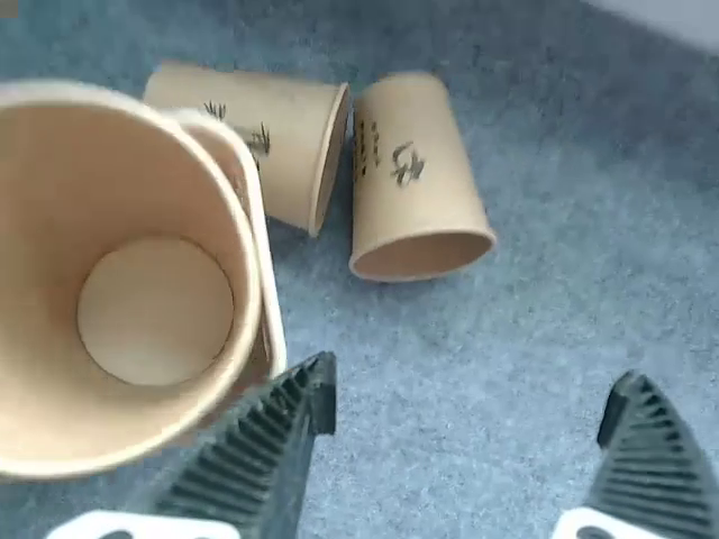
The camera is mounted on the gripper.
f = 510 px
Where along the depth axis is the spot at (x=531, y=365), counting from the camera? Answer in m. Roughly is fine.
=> ~0.30 metres
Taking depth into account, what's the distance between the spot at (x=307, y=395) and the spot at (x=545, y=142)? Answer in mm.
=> ~281 millimetres
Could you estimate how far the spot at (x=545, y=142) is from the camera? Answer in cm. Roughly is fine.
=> ~33 centimetres
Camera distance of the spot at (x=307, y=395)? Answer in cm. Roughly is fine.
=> ~11 centimetres
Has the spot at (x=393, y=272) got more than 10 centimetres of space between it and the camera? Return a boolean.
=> True
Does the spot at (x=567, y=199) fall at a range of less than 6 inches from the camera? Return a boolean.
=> False
